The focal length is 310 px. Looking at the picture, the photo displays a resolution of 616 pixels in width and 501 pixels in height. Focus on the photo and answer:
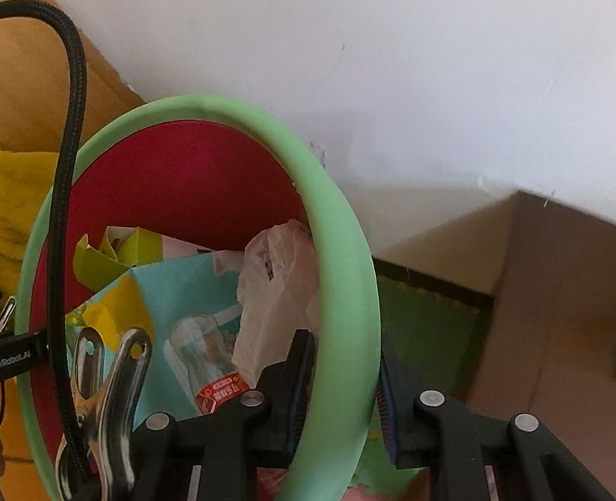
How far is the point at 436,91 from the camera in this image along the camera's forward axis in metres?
0.301

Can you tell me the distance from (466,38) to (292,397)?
0.315 metres

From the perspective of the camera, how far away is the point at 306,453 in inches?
2.70

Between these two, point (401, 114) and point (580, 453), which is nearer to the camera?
point (580, 453)

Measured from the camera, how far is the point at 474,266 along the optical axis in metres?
0.613

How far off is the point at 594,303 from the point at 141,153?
40.9 centimetres

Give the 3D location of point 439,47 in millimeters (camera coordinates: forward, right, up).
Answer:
(245, 124, 204)

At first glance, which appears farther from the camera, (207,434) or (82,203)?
(82,203)

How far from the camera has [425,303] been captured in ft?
2.510

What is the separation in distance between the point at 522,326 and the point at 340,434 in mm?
257

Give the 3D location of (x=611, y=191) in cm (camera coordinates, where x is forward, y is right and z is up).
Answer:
(23.9, 35.9, 7.5)

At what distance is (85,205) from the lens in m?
0.176

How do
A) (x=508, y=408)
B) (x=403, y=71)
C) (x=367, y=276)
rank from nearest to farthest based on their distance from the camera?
(x=367, y=276) < (x=508, y=408) < (x=403, y=71)

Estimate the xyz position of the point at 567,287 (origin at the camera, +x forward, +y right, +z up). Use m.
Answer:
(0.233, 0.256, -0.036)

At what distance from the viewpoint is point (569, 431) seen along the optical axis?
177mm

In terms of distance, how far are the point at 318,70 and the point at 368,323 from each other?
0.368m

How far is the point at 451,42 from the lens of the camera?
0.231 m

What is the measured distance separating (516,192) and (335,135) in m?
0.285

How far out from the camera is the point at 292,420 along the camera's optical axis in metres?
0.073

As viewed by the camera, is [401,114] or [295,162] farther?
[401,114]

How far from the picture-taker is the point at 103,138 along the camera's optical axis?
0.164m

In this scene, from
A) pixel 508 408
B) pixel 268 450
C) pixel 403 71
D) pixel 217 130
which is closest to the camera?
pixel 268 450

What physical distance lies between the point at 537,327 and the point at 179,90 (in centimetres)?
67.6
